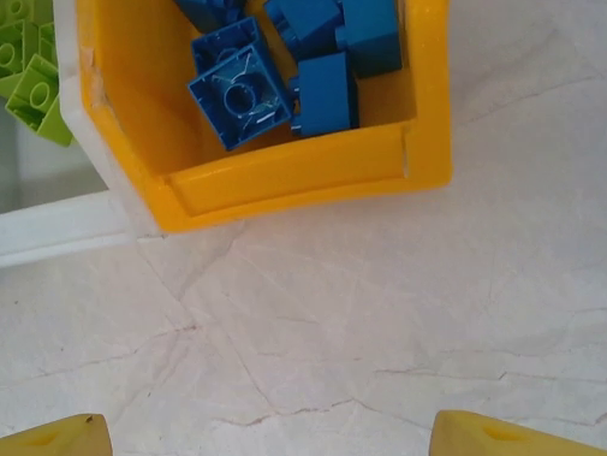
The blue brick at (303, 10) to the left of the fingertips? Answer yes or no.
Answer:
No
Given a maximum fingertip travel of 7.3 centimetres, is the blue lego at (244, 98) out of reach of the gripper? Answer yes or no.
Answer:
Yes
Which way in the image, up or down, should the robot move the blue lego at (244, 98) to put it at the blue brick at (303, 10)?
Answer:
up
